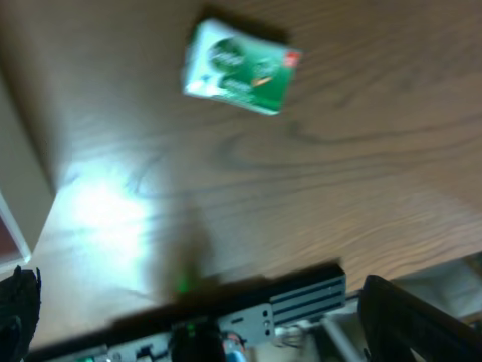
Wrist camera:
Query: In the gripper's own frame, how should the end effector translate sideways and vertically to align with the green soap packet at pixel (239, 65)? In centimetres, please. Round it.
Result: The alignment correction needed for the green soap packet at pixel (239, 65) in the tool frame is 3 centimetres right and 5 centimetres up.
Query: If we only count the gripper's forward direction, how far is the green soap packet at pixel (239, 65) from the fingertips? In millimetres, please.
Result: Around 203 millimetres to go.
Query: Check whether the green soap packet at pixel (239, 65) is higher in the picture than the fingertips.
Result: Yes.
